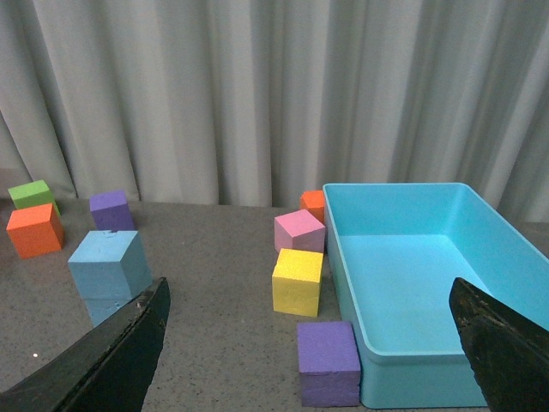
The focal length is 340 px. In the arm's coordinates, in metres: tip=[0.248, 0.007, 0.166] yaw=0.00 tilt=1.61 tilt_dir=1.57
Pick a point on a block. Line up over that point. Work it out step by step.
Block: at (327, 347)
Going straight down, the gripper lands: below the picture
Error right in the picture ≈ 0.039 m
Error up in the picture ≈ 0.160 m
Picture right, in the arm's axes = (cos(yaw), sin(yaw)) = (cos(0.00), sin(0.00)) = (1.000, 0.000)
Picture up, in the arm's axes = (-sin(yaw), cos(yaw)) = (0.000, 1.000)
Move = error right × picture right + error up × picture up = 0.039 × (1.000, 0.000) + 0.160 × (0.000, 1.000) = (0.039, 0.160) m
Target = tip + move = (0.248, 0.007) + (0.039, 0.160) = (0.287, 0.167) m
Length of the move = √(0.039² + 0.160²) = 0.165 m
Lined up before the move (within 0.02 m)? 0.165 ≥ 0.02, so no
